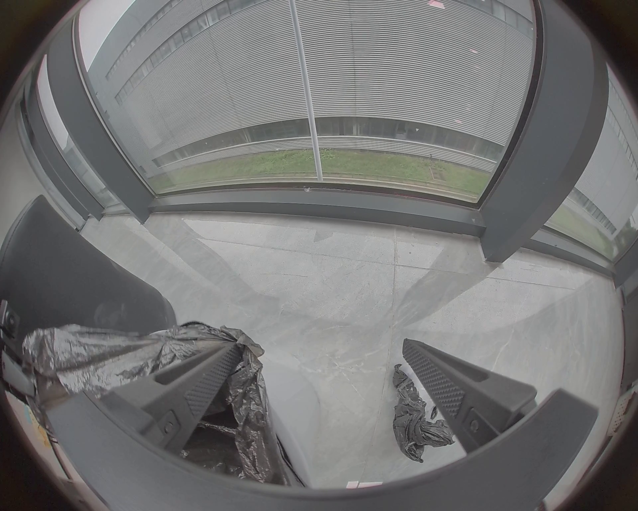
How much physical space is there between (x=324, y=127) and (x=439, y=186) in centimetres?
31.8

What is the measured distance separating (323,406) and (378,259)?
32.0 cm

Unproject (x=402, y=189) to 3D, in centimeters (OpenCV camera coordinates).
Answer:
(22.4, -17.8, 40.9)

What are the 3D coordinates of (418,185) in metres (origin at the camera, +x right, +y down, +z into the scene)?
(0.258, -0.184, 0.385)

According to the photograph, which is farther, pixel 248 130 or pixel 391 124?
pixel 248 130

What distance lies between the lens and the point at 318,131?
0.346 meters

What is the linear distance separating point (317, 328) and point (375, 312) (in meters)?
0.121

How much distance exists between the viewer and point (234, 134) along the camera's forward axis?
1.265 feet

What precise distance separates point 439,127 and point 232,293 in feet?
1.942

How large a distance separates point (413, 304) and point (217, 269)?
0.484 m

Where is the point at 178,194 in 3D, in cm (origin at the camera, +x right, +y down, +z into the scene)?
(-61.9, -28.0, 62.0)

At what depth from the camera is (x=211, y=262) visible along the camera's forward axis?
440 millimetres

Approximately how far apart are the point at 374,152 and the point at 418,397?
48.1 centimetres

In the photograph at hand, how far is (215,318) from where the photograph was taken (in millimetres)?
359

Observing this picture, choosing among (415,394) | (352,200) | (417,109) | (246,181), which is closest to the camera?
(415,394)

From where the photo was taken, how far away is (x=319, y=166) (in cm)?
42.4

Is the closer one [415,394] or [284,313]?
[415,394]

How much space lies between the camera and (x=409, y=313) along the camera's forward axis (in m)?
0.314

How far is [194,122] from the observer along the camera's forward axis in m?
0.355

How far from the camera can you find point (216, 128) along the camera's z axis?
0.372 metres

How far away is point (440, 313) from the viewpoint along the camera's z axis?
30.2 centimetres

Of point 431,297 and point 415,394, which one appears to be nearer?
point 415,394

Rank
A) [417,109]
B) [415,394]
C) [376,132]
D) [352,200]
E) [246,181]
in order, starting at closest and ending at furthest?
[415,394] < [417,109] < [376,132] < [352,200] < [246,181]
